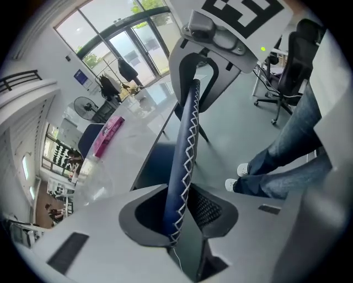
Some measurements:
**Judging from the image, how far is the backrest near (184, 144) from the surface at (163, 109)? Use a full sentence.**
The surface at (163, 109) lies at a distance from the backrest near (184, 144) of about 23.9 cm.

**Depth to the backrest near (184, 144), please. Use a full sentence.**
The camera sees the backrest near (184, 144) at a depth of 9.2 cm.

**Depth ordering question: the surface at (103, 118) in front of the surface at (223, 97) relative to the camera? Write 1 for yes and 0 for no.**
0

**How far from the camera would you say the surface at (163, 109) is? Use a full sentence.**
Seen from the camera, the surface at (163, 109) lies at a depth of 28.9 cm.

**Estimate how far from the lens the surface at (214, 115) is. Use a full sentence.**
The surface at (214, 115) appears at a camera distance of 113.8 cm.

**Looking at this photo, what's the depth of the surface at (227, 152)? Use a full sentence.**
In this image, the depth of the surface at (227, 152) is roughly 85.1 cm.

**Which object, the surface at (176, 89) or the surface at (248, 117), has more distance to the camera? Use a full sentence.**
From the camera's viewpoint, the farther of the surface at (176, 89) and the surface at (248, 117) is the surface at (248, 117).

